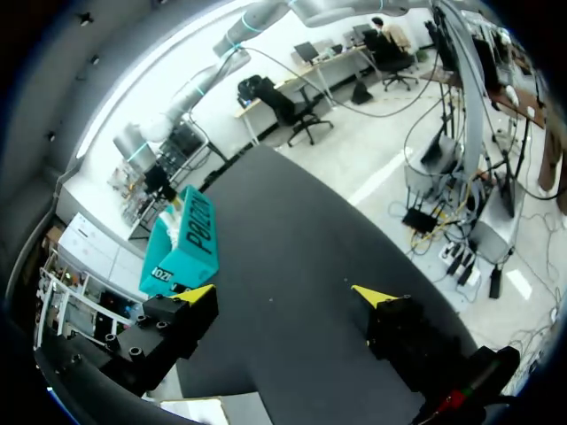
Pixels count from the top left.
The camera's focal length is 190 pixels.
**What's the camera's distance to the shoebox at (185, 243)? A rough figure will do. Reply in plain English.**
The depth is 478 millimeters.

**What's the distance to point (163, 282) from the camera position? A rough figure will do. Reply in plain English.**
Looks like 476 millimeters.

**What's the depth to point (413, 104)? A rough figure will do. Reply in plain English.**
About 1628 millimeters.

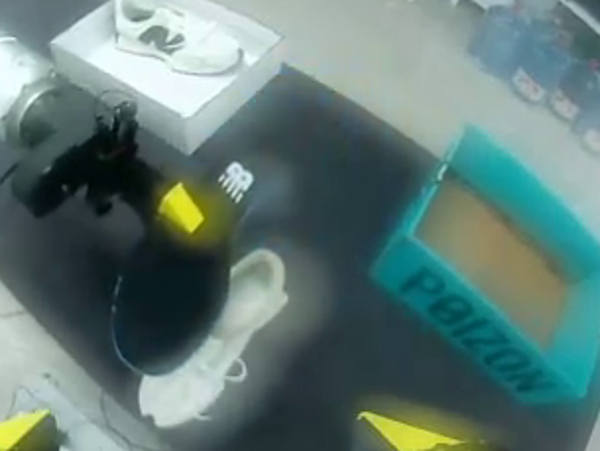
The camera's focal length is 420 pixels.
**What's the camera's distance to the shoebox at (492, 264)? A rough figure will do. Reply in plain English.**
The depth is 739 millimeters.

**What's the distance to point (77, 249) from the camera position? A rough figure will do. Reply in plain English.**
Looks like 610 millimeters.

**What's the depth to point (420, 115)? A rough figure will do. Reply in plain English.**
About 1955 millimeters.

